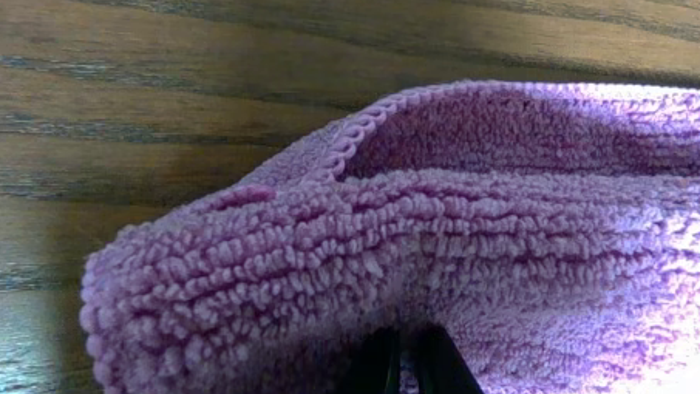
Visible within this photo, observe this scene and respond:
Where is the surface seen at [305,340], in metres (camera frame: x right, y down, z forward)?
(-0.007, 0.022, 0.079)

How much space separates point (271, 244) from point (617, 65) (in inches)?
3.68

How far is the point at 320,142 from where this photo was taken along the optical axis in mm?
92

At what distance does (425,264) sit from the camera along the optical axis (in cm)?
7.9

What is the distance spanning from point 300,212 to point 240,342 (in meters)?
0.021

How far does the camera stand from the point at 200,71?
0.091 meters

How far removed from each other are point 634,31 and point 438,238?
0.082 m

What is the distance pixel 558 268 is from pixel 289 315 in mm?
44

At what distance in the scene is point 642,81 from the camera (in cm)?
11.6

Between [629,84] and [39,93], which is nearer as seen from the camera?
[39,93]

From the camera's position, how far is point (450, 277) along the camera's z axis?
0.080 meters

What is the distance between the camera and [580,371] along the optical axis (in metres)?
0.096

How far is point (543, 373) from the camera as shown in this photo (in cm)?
9.6

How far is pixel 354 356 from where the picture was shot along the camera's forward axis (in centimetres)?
8.6

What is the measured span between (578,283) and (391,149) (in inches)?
1.61

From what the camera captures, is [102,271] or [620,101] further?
[620,101]

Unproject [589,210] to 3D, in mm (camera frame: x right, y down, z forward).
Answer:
(41, 2, 82)

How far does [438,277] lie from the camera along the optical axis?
80 millimetres

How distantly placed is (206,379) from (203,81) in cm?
4.9

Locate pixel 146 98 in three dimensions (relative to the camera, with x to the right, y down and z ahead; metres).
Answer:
(-0.034, -0.017, 0.089)
